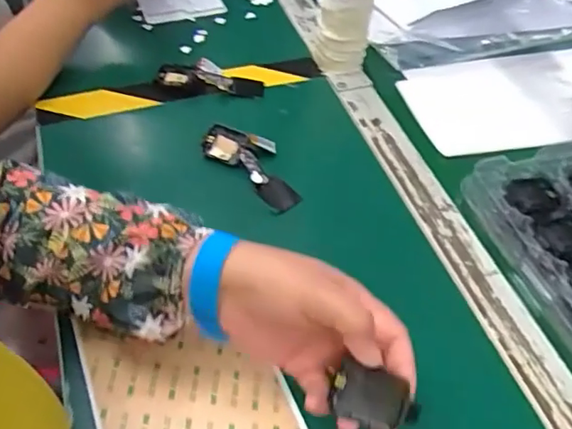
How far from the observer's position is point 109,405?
37.6 centimetres

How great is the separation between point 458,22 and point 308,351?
534 mm

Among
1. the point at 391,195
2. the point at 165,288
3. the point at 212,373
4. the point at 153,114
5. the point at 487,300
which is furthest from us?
the point at 153,114

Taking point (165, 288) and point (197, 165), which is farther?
point (197, 165)

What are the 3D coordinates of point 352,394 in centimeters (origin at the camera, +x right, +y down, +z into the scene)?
(3.6, 9.9, 31.1)

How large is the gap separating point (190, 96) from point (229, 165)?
4.49 inches

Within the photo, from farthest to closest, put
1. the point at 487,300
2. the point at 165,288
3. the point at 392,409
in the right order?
the point at 487,300, the point at 165,288, the point at 392,409

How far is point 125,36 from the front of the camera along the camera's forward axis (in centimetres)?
68.1

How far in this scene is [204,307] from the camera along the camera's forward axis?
34.7 centimetres

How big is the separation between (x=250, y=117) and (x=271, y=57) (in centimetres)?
10.7

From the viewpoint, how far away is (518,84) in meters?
0.643

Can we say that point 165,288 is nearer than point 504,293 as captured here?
Yes

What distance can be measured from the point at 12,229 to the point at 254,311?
6.53 inches

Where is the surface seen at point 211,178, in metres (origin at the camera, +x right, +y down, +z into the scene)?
(-0.070, -0.034, 0.534)

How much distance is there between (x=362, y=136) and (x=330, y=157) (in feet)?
0.155

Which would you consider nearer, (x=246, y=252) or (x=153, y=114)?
(x=246, y=252)

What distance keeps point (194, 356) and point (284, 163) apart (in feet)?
0.677

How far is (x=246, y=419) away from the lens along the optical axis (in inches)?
14.74

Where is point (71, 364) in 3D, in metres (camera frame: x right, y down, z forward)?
(-0.149, 0.105, 0.395)

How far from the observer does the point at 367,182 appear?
1.707 ft

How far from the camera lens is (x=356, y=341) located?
0.303m

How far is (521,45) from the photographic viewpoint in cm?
67.8

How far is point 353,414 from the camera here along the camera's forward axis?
0.310m
